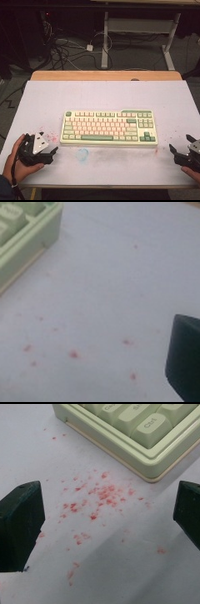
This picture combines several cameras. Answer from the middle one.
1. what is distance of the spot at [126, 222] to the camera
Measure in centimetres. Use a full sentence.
The camera's distance to the spot at [126, 222] comes out to 32.4 centimeters.
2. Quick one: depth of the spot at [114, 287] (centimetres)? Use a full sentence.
The depth at the spot at [114, 287] is 23.3 centimeters.
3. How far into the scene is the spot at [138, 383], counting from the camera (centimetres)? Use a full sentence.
Measured from the camera, the spot at [138, 383] is 17.3 centimeters away.
